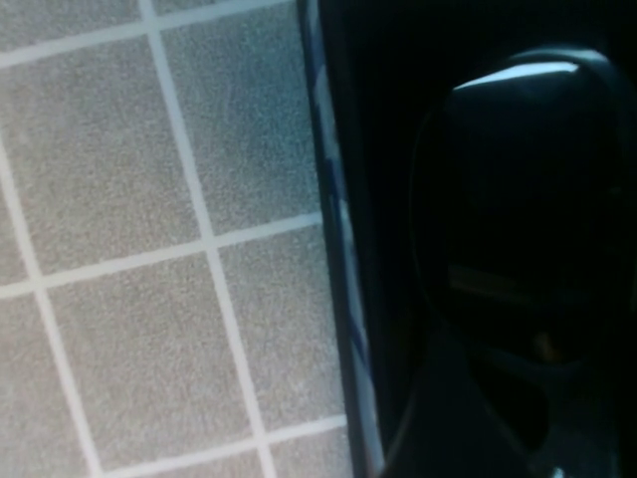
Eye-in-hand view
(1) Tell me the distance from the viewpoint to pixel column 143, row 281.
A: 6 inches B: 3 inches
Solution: A
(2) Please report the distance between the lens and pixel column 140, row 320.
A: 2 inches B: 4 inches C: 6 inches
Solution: C
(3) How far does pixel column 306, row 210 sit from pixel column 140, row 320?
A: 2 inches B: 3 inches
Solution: A
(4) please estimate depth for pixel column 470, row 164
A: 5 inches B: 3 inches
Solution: A
